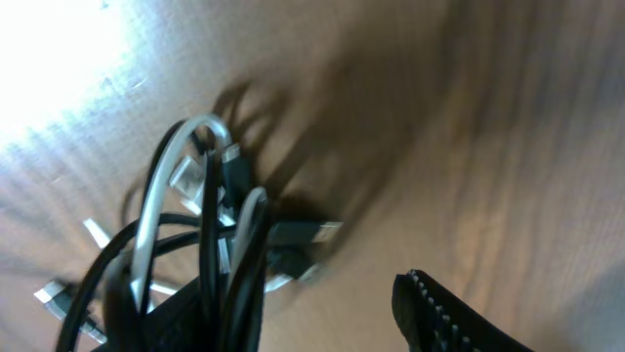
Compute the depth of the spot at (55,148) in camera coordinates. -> 4.7 inches
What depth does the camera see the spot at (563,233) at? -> 7.8 inches
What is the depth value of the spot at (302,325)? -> 8.2 inches
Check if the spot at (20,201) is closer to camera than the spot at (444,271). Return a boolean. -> true
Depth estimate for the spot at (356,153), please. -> 5.6 inches
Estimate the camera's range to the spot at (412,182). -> 6.1 inches
